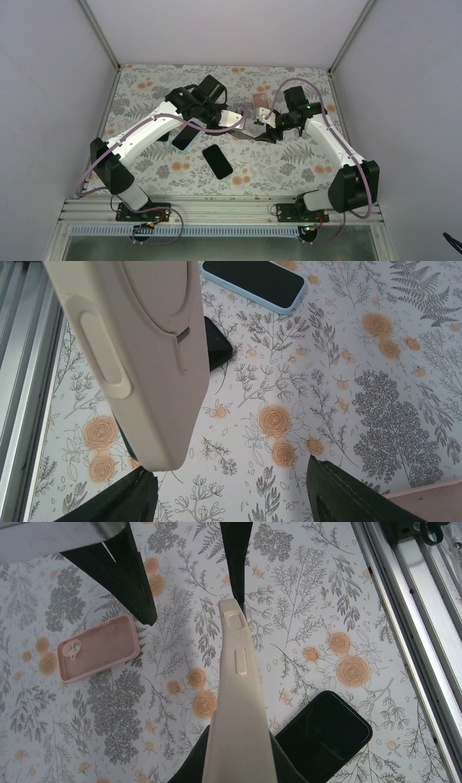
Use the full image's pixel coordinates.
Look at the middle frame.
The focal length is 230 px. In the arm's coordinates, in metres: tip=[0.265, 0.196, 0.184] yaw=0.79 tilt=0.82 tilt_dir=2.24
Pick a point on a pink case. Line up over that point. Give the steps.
Pink case: pixel (430, 500)
Spot straight below the gripper: (218, 481)
Offset right in the picture ≈ 0.239 m
Offset up in the picture ≈ -0.019 m
Picture right, in the arm's axes = (cos(yaw), sin(yaw)) = (cos(0.79), sin(0.79)) = (0.704, 0.710)
Picture up, in the arm's axes = (-sin(yaw), cos(yaw)) = (-0.710, 0.704)
Move = offset right × picture right + offset up × picture up = 0.239 × (0.704, 0.710) + (-0.019) × (-0.710, 0.704) = (0.182, 0.156) m
New position = tip + move = (0.265, 0.196) + (0.182, 0.156) = (0.447, 0.352) m
Length of the move = √(0.182² + 0.156²) = 0.240 m
Lined up already (within 0.02 m)? 0.240 ≥ 0.02, so no
